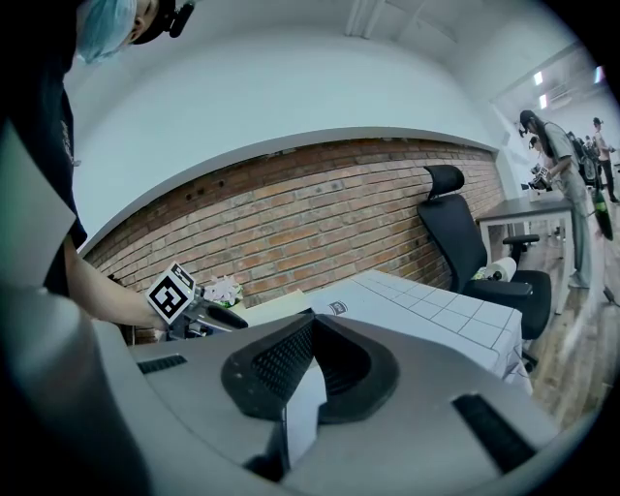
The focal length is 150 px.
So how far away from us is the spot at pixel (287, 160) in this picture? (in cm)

67.3 cm

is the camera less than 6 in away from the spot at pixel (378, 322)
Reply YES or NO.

NO

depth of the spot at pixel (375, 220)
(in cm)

72.3 cm

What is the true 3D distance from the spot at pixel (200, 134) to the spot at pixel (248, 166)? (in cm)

28.9 cm

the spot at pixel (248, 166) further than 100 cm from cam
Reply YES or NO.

NO

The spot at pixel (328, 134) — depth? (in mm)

593 mm

